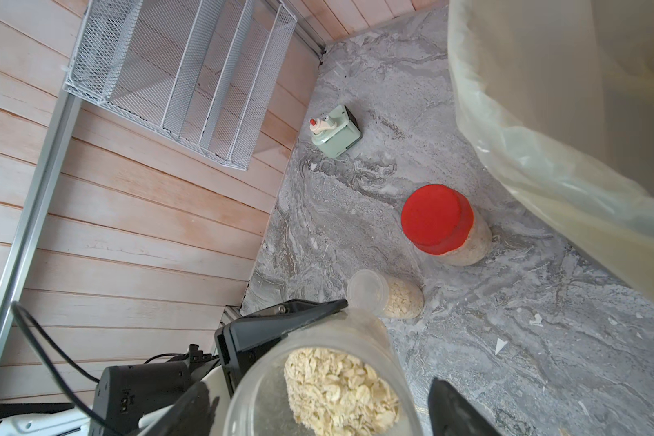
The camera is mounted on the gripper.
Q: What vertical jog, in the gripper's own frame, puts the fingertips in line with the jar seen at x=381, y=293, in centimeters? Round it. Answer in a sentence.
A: Shift 11 cm down.
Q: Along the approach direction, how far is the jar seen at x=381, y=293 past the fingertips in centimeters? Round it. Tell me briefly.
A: Estimated 21 cm.
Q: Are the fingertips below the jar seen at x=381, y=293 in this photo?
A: Yes.
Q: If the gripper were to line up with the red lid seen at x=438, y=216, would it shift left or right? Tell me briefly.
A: Going by the photo, right.
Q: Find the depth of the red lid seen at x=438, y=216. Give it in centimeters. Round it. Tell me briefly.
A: 28 cm from the camera.
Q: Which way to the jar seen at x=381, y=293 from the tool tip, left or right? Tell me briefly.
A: The jar seen at x=381, y=293? right.
